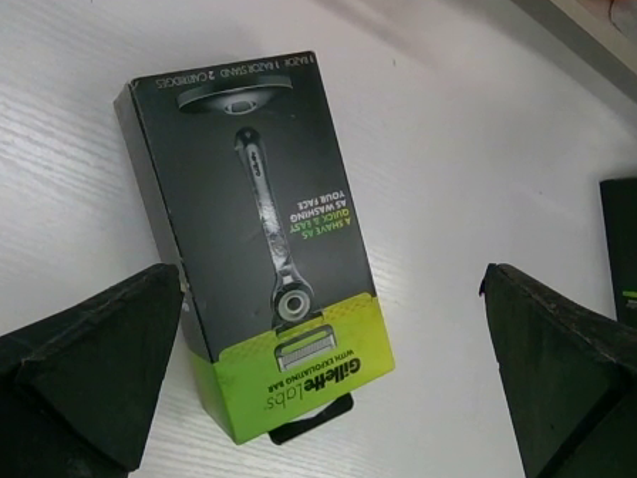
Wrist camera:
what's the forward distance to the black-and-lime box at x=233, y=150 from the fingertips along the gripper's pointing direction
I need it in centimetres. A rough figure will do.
Approx. 11 cm.
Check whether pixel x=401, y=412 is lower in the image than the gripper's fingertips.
Yes.
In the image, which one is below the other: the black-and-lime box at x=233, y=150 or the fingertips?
The fingertips appear below the black-and-lime box at x=233, y=150 in the image.
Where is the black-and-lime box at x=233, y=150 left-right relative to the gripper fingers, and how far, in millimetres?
Roughly 51 mm left for the black-and-lime box at x=233, y=150.
